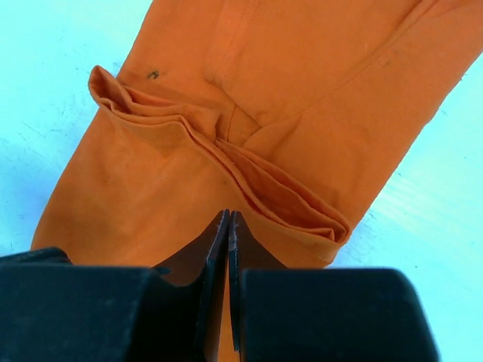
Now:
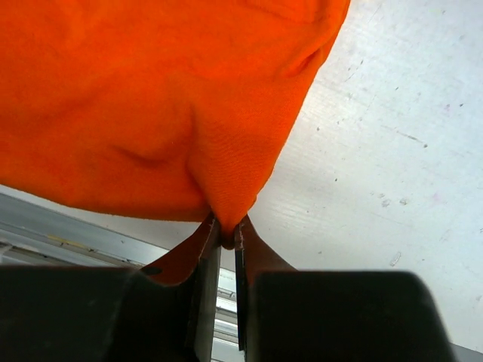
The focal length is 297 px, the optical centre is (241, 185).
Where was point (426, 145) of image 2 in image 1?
out of view
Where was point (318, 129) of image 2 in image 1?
out of view
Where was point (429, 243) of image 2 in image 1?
out of view
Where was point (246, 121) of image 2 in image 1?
out of view
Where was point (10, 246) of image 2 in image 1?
out of view
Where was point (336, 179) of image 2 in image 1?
out of view
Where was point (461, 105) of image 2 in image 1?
out of view
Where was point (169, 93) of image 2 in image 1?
out of view
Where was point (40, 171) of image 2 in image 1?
out of view
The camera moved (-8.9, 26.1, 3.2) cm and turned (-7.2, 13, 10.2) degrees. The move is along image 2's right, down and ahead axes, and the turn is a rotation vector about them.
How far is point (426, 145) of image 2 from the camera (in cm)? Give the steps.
In image 1: out of view, so can't triangulate
Depth by eye ≈ 23.7 cm
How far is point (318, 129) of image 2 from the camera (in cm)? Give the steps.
In image 1: out of view, so can't triangulate
Depth by eye ≈ 23.0 cm
